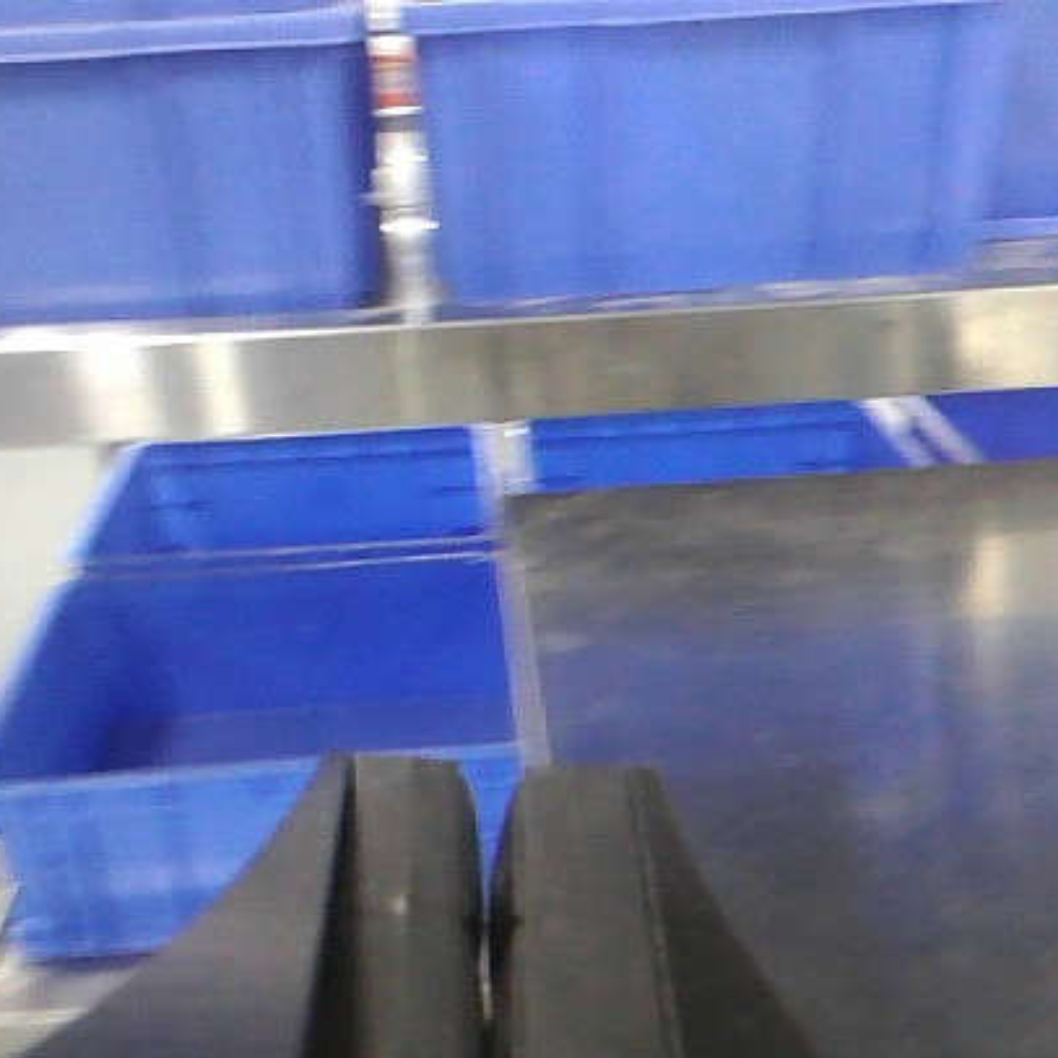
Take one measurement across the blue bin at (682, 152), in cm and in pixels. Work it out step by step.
Actual size: about 31.7 cm
Endpoints: (430, 152), (991, 152)
Apparent size = 991 - 430 = 561 px
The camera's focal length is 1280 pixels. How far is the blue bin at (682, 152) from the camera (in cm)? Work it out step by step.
Distance from the camera = focal length * actual size / apparent size = 1280 * 31.7 / 561 = 72.3 cm
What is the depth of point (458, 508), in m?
1.639
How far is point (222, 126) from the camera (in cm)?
70.5
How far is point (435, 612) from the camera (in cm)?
129.3
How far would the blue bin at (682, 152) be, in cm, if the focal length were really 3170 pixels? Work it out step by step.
Distance from the camera = focal length * actual size / apparent size = 3170 * 31.7 / 561 = 179.1 cm
